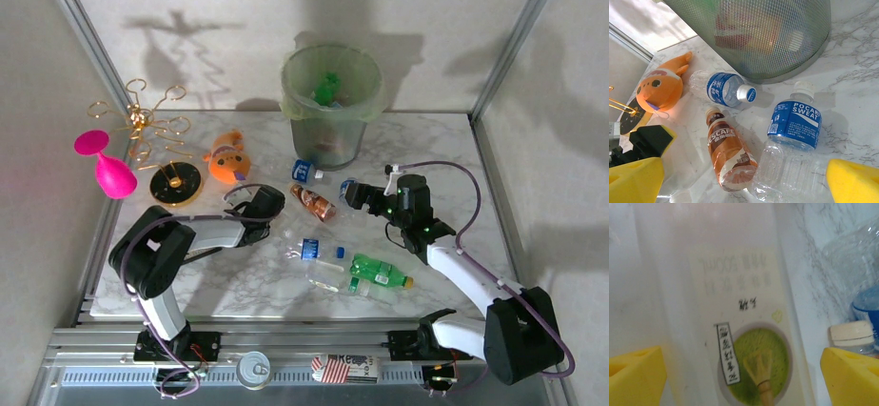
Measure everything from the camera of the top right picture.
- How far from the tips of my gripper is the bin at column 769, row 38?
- Something like 18.7 centimeters.
